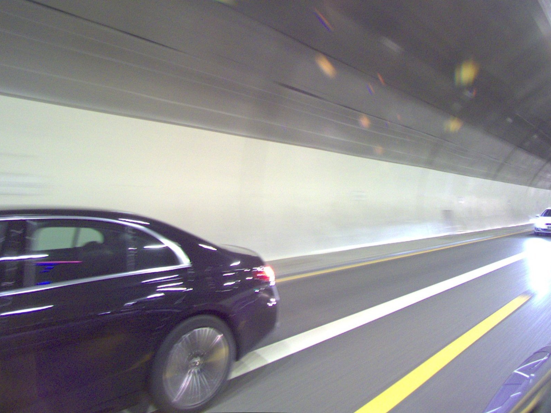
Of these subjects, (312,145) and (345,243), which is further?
(345,243)

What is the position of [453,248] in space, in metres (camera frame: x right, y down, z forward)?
(6.00, 1.38, 12.11)

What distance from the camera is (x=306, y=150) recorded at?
32.0ft

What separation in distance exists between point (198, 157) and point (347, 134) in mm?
5197

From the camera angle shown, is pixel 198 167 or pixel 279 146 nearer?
pixel 198 167

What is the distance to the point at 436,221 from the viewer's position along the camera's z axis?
16479 millimetres

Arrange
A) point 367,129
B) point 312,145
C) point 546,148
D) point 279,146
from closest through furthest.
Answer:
point 279,146 < point 312,145 < point 367,129 < point 546,148

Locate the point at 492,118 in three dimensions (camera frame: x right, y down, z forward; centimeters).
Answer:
(995, -389, 1646)

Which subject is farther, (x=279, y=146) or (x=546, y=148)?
(x=546, y=148)

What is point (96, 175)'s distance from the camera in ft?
19.7

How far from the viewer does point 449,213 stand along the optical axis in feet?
57.9

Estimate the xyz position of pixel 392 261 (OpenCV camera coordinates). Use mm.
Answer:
(3053, 1384, 9259)

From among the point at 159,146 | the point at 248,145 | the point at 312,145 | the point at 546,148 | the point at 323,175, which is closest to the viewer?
the point at 159,146

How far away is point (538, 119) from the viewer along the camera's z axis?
65.1 feet

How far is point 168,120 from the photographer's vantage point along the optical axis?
6.71m

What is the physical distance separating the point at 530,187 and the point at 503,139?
13545 mm

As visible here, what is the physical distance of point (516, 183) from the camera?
25802mm

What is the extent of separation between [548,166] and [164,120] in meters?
33.4

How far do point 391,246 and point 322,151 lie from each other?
4.17 metres

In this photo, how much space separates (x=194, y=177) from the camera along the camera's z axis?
24.4 feet

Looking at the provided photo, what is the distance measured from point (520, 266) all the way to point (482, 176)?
13588 mm

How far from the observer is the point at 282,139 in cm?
896

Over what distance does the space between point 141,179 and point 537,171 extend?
3170 centimetres
